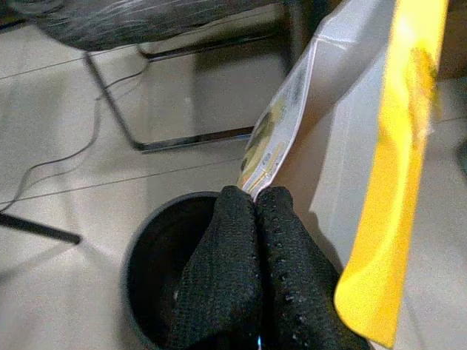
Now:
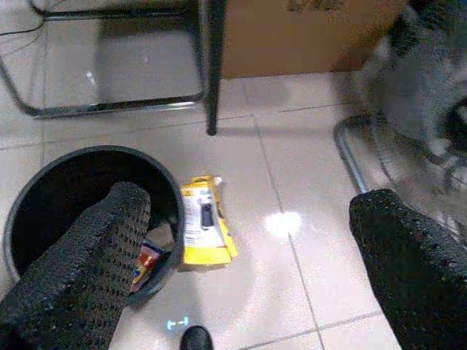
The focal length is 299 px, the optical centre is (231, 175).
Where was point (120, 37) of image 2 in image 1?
[213, 68]
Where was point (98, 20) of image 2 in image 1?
[193, 54]
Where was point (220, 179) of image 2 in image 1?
hidden
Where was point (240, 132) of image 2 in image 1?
hidden
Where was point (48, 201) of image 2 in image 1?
[155, 244]
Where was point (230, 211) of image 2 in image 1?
hidden
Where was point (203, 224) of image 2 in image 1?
hidden
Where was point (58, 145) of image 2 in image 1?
[162, 177]
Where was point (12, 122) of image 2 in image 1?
[125, 158]
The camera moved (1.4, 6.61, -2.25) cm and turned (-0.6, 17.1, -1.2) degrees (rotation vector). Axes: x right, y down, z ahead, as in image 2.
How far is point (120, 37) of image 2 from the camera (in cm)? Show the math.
Same point in image 1: (213, 68)
Lens distortion: small
Without the rotation = (213, 68) rotated by (0.6, -17.1, 1.2) degrees = (121, 56)
Disparity in y = 56 - 37 = 19 px
Pixels from centre = 56 - 175 = -119 px
Depth = (focal length * move down - pixels from centre * move ahead) / disparity = (299 * 6.61 - (-119) * (-2.25)) / 19 = (1976.39 - 267.75) / 19 = 1708.64 / 19 = 89.9 cm
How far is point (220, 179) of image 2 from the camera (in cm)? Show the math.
Same point in image 1: hidden, so can't triangulate
Depth by eye ~ 72.7 cm
